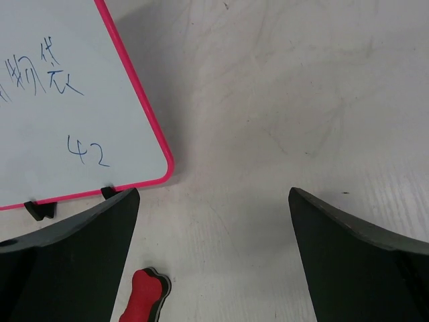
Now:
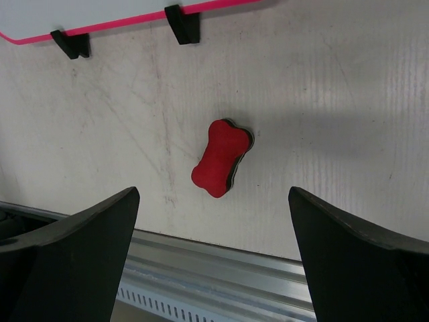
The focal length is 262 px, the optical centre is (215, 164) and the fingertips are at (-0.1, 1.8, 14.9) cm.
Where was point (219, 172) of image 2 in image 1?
[140, 317]
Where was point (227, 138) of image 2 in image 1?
[145, 286]
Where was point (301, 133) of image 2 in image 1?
[205, 278]
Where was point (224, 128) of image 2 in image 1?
[144, 277]
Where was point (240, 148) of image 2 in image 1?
[156, 295]
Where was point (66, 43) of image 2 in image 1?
[34, 210]
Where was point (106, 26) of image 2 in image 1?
[65, 198]
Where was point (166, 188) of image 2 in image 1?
out of view
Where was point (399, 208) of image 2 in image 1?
out of view
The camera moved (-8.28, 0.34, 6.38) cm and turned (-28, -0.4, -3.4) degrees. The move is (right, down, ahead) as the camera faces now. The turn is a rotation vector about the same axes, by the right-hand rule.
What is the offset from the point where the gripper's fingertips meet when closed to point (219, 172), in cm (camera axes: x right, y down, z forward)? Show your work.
Match in image 1: (140, 317)
Lens distortion: small
Without the rotation = (140, 317) rotated by (28, 0.4, 3.4) degrees = (148, 171)
Parallax in x = 148 - 219 = -71 px
Pixels from centre = 148 - 215 = -67 px
Depth = (focal length * move right - pixels from centre * move ahead) / parallax = (262 * (-8.28) - (-67) * 6.38) / (-71) = (-2169.36 - (-427.46)) / (-71) = -1741.9 / (-71) = 24.5 cm
Right of the camera = (x - centre x) * depth / focal length = (219 - 215) * 24.5 / 262 = 0.4 cm
Down from the camera = (y - centre y) * depth / focal length = (172 - 164) * 24.5 / 262 = 0.7 cm
Offset = (right, down, depth) - fingertips = (0.4, 0.7, 24.5) - (-0.1, 1.8, 14.9) = (0.5, -1.1, 9.6) cm
Would closing now pinch that exact spot? no
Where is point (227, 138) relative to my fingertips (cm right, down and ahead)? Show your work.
Match in image 1: (145, 286)
Lens distortion: small
Without the rotation = (145, 286) rotated by (28, 0.4, 3.4) degrees = (150, 146)
Parallax in x = 150 - 227 = -77 px
Pixels from centre = 150 - 215 = -65 px
Depth = (focal length * move right - pixels from centre * move ahead) / parallax = (262 * (-8.28) - (-65) * 6.38) / (-77) = (-2169.36 - (-414.7)) / (-77) = -1754.66 / (-77) = 22.8 cm
Right of the camera = (x - centre x) * depth / focal length = (227 - 215) * 22.8 / 262 = 1.0 cm
Down from the camera = (y - centre y) * depth / focal length = (138 - 164) * 22.8 / 262 = -2.3 cm
Offset = (right, down, depth) - fingertips = (1.0, -2.3, 22.8) - (-0.1, 1.8, 14.9) = (1.1, -4.1, 7.9) cm
Would closing now pinch that exact spot? no
